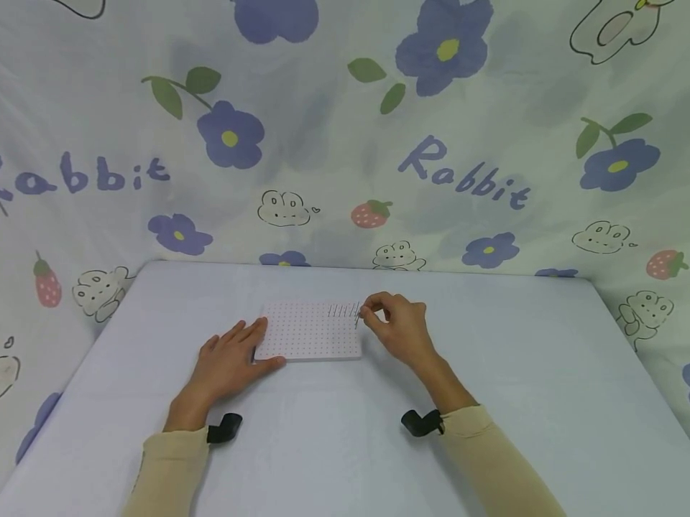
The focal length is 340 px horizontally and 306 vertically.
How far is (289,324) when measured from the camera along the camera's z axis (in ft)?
2.055

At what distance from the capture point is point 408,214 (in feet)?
2.035

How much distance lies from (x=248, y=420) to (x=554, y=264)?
2.282 ft

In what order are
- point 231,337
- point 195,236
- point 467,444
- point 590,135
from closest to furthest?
point 467,444 < point 590,135 < point 231,337 < point 195,236

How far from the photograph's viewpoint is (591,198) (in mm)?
560

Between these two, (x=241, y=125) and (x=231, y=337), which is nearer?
(x=241, y=125)

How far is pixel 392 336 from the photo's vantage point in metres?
0.470

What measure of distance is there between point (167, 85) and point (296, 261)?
1.309 feet

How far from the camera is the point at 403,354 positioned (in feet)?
1.525

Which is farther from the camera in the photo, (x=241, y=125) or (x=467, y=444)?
(x=241, y=125)

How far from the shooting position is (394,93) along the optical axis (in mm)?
436

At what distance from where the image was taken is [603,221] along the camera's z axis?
58.9 centimetres

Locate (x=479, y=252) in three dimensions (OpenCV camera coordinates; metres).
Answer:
(0.291, -0.015, 0.699)

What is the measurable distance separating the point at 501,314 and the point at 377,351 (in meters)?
0.295

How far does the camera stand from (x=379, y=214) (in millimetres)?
627

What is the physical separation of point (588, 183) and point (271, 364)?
63.8 centimetres

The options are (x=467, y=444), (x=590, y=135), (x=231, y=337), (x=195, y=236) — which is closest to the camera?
(x=467, y=444)

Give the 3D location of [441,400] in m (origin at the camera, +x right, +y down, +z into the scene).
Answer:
(0.128, 0.209, 0.431)

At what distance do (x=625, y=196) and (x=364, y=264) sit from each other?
51.3 centimetres

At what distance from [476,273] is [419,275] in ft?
0.451

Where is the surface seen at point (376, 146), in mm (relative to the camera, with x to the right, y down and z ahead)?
(49, -191, 510)

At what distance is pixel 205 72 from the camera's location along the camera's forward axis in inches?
17.50
